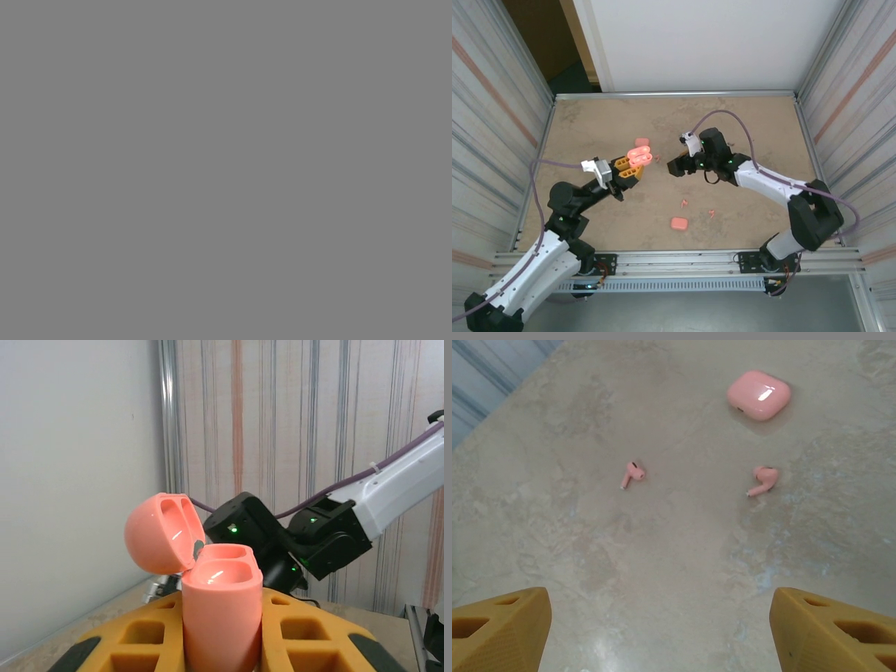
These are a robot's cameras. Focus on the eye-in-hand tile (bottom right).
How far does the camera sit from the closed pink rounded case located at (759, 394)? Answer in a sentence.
From the look of it, the closed pink rounded case located at (759, 394) is 11.1 inches from the camera.
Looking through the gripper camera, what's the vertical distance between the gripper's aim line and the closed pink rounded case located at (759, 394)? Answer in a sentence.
In the wrist camera image, the vertical offset of the closed pink rounded case located at (759, 394) from the gripper's pointing line is 1.3 inches up.
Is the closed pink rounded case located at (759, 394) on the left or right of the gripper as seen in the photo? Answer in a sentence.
With the gripper as reference, the closed pink rounded case located at (759, 394) sits to the right.
